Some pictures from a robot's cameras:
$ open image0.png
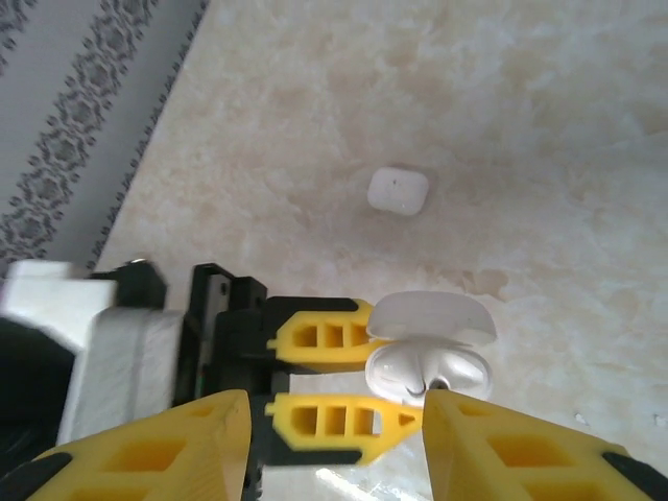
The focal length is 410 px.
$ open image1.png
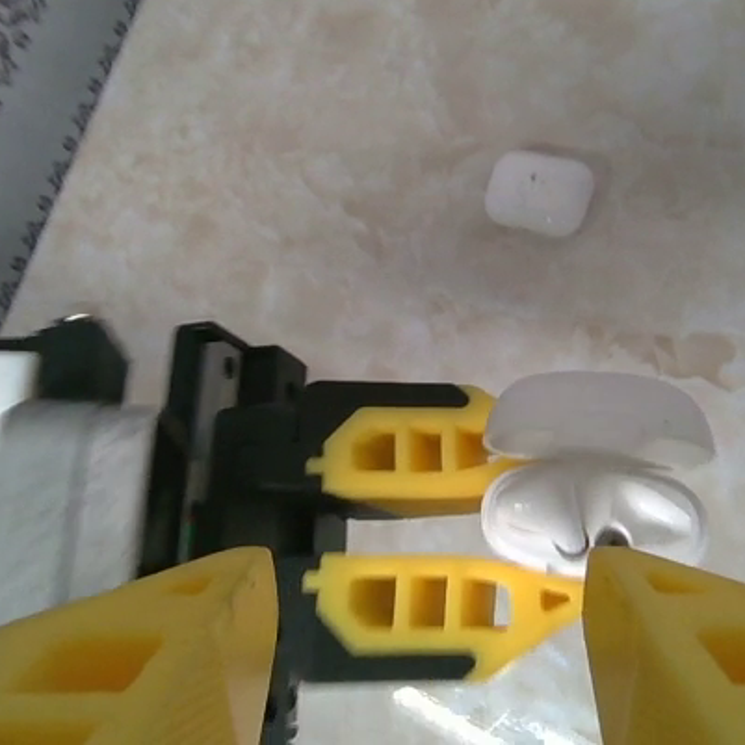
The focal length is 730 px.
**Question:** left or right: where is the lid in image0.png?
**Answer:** right

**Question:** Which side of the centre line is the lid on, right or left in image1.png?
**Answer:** right

